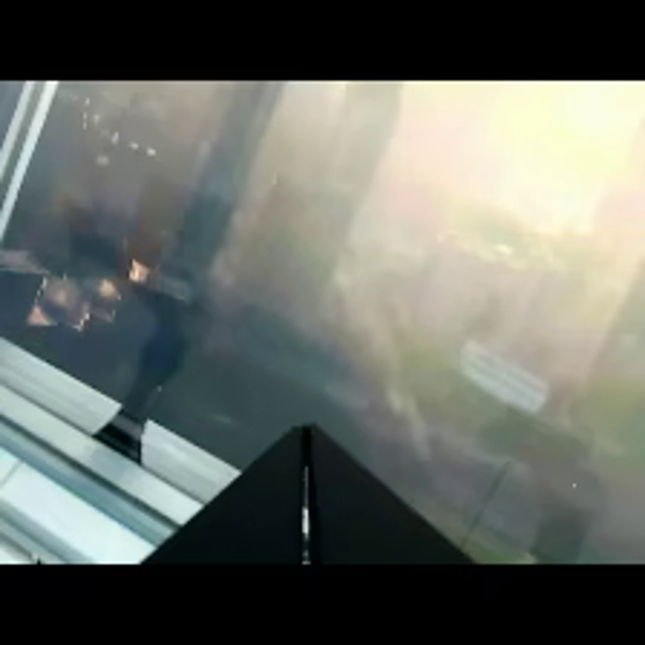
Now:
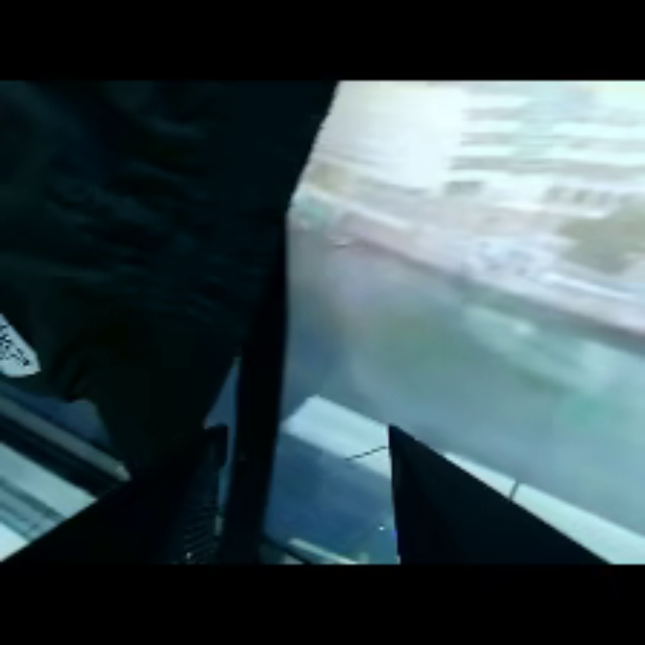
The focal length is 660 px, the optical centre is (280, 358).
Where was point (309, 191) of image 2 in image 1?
[347, 265]
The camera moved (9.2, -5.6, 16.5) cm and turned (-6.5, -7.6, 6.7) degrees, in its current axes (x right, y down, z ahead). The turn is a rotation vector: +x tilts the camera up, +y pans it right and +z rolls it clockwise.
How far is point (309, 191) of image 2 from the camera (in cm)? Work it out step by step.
In image 1: (347, 265)
Lens distortion: small
Corrected for the turn = (347, 265) rotated by (6.5, 7.6, -6.7) degrees = (423, 171)
Disparity in x = 423 - 309 = 114 px
Pixels from centre = 423 - 280 = 143 px
Depth = (focal length · move right - pixels from centre · move ahead) / disparity = (660 · 9.2 - 143 · 16.5) / 114 = (6072 - 2359.5) / 114 = 3712.5 / 114 = 32.6 cm
